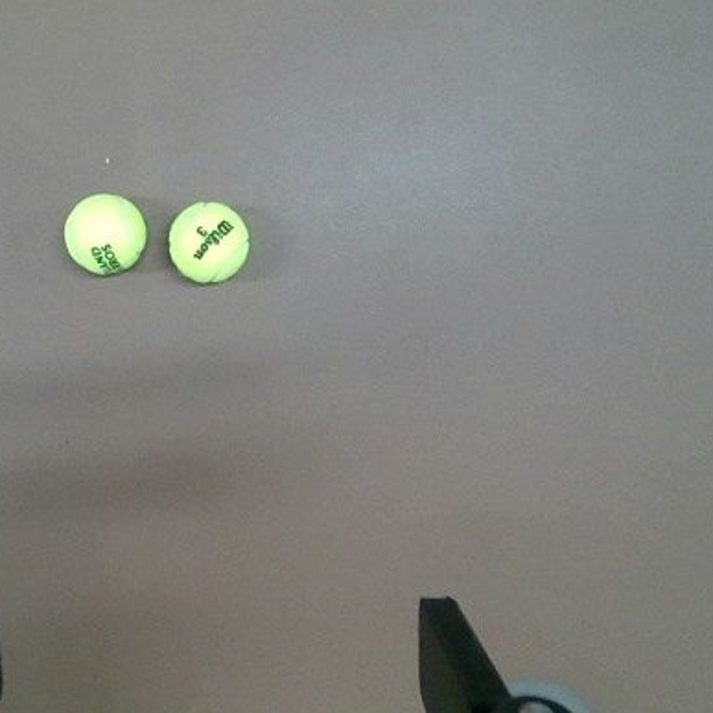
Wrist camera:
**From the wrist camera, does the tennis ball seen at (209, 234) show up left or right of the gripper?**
Left.

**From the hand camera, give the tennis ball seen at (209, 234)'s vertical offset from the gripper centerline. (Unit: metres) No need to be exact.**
0.11 meters up.

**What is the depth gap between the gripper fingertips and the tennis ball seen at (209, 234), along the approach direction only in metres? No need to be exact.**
0.43 meters.

